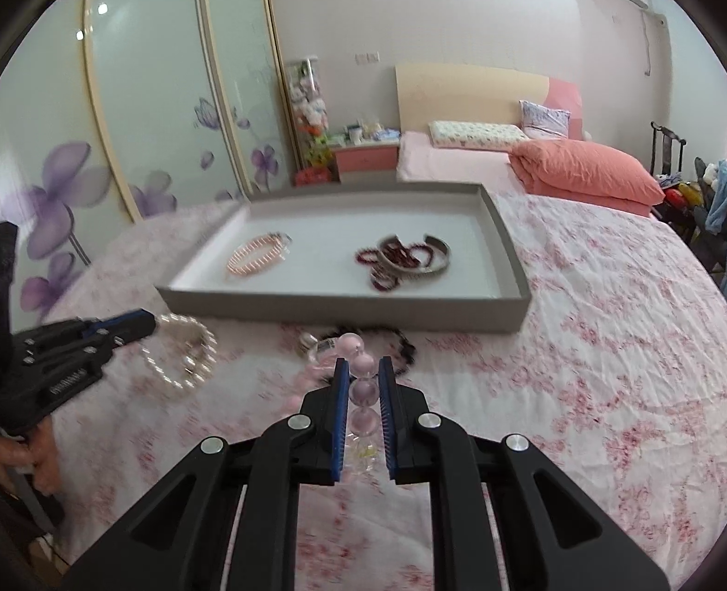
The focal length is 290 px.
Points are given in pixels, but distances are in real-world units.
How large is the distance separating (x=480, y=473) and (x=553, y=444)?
0.342 ft

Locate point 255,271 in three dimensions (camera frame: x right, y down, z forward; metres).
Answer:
(-0.110, -0.024, 0.277)

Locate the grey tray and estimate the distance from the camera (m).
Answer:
(346, 304), 0.190 m

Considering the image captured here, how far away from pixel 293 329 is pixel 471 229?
0.692 feet

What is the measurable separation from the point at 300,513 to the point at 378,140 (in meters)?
2.054

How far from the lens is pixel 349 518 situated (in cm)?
11.3

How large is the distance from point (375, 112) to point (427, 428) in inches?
90.28

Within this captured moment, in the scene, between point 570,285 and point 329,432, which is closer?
point 329,432

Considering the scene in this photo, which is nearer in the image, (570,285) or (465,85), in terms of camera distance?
(570,285)

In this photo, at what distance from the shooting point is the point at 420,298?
17.5 centimetres

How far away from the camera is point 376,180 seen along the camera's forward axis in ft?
6.244

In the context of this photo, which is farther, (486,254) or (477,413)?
(486,254)

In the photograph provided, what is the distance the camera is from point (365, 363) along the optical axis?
123mm

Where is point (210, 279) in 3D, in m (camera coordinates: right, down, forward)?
(-0.167, -0.018, 0.281)

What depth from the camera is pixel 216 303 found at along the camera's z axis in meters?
0.218

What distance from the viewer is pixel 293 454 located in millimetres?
66

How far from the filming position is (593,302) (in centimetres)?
19.2

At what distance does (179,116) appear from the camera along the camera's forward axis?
36.73 inches
